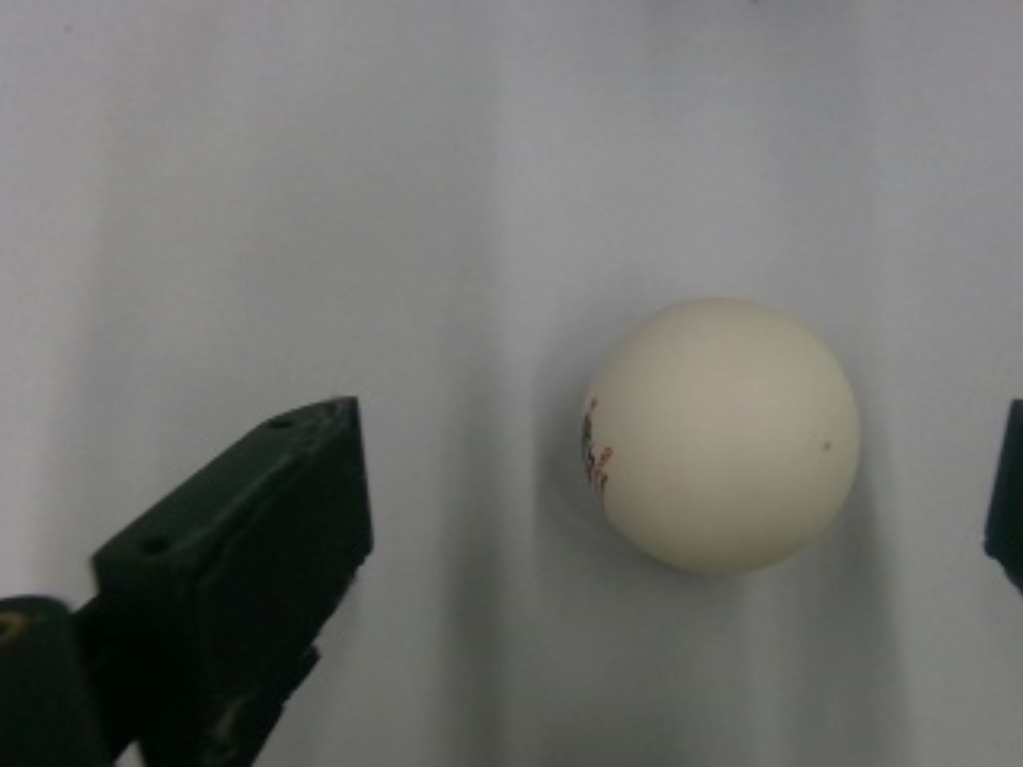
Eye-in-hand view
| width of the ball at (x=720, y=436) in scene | 3.8 centimeters. |
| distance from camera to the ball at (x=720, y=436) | 9.0 centimeters. |
